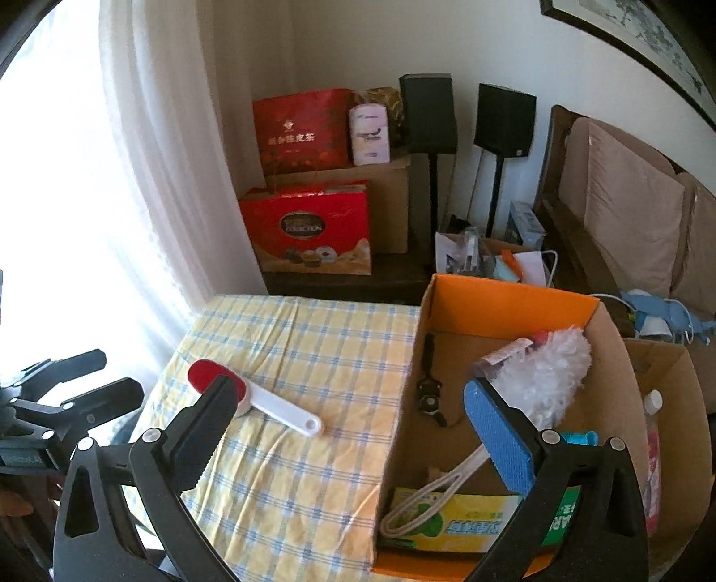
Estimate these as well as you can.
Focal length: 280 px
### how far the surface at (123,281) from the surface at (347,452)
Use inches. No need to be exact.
Straight line: 18in.

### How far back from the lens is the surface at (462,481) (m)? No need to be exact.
0.18m or so.

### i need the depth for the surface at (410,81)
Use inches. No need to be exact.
Estimated at 20in.

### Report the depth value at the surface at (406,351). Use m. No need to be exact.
It's 0.34m away.

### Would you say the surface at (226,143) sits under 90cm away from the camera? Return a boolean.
True

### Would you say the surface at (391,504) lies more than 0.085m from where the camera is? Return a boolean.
True

